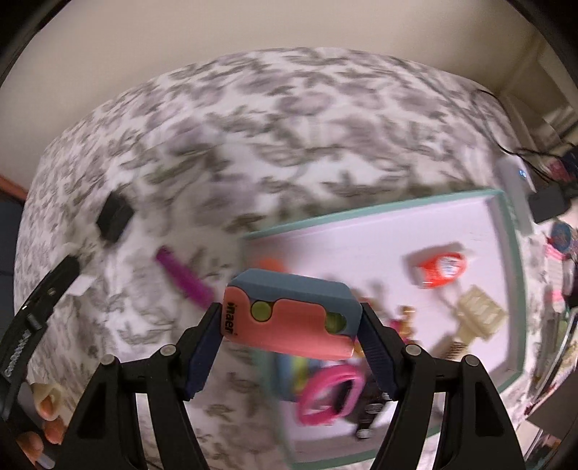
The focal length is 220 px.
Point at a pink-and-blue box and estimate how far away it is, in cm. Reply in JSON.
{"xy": [290, 317], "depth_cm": 10.0}
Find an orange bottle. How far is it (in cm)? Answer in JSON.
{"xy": [439, 268], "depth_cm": 16.2}
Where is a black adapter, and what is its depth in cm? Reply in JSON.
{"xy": [114, 217], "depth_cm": 19.6}
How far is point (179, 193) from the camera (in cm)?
22.0
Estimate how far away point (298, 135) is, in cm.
21.6
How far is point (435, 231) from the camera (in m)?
0.186
